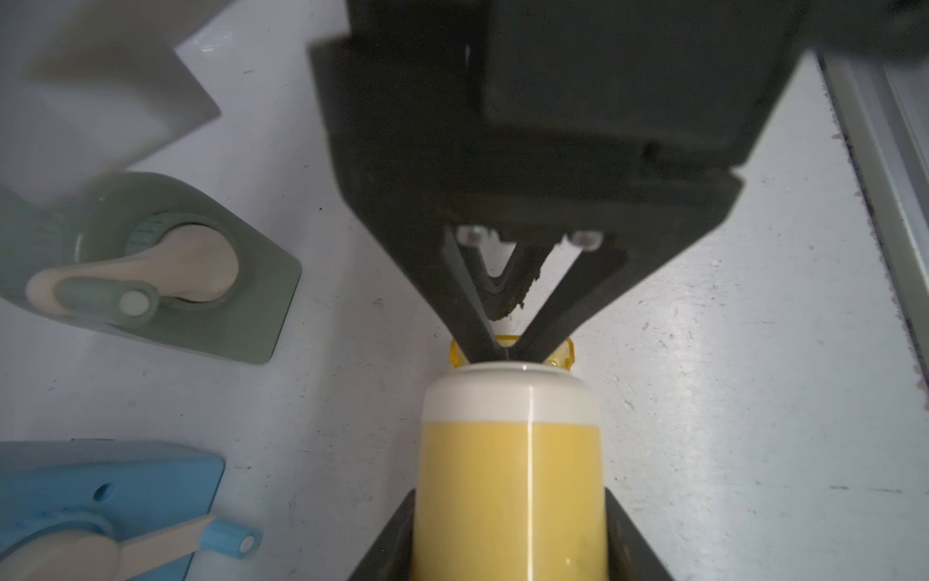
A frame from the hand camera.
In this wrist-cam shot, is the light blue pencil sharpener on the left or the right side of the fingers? Left, I think.
